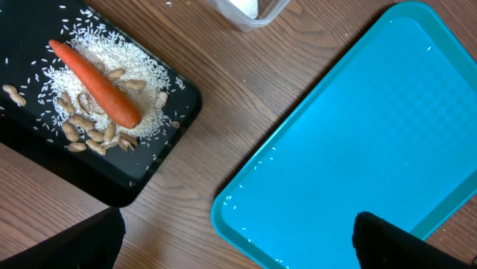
remaining TCP advance to the black tray at (112,175): 199mm
the carrot at (118,107) lateral side vs the fingertips: Left
fingers to the carrot at (118,107) forward along the tool axis: 192mm
the black tray at (112,175) left/right of gripper: Left
